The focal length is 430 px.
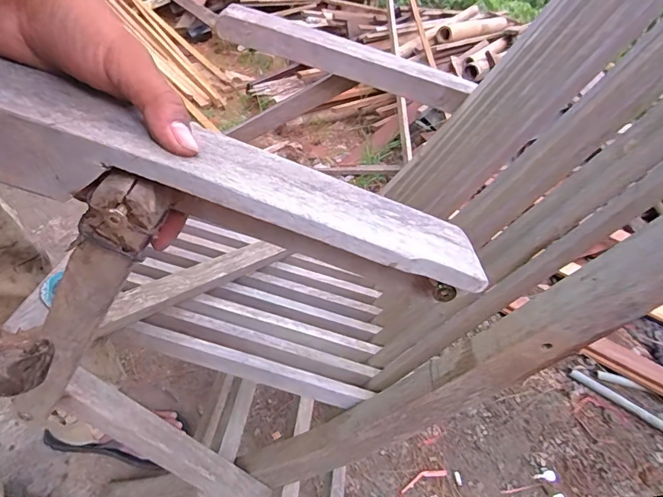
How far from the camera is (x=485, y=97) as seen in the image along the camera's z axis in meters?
0.578

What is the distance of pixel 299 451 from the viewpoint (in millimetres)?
486

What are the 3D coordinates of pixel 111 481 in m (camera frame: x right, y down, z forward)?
(-0.382, 0.403, 0.710)

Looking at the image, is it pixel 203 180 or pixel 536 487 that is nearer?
pixel 203 180

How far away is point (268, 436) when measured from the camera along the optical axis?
0.828 meters

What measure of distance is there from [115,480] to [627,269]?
80.7 centimetres

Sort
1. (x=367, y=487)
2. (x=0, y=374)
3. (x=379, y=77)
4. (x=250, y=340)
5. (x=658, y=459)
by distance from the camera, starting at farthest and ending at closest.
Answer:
1. (x=658, y=459)
2. (x=367, y=487)
3. (x=379, y=77)
4. (x=250, y=340)
5. (x=0, y=374)

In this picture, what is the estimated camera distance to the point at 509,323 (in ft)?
1.088

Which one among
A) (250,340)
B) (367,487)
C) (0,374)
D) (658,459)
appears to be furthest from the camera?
(658,459)

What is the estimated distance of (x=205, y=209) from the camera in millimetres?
235

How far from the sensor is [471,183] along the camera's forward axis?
0.525m

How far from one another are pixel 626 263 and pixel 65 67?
0.342 metres

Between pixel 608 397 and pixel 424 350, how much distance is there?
873 mm

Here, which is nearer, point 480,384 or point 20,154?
point 20,154

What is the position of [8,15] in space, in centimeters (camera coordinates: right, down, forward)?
(-17.0, -12.2, 21.2)

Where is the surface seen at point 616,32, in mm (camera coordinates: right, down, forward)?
(256, -195, 407)

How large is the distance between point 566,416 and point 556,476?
15.7 centimetres

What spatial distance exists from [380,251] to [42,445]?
2.713ft

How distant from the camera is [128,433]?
0.434m

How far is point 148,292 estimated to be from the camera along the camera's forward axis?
43.5cm

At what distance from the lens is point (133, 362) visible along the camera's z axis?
881 mm

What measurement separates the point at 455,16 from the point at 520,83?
232.5 centimetres
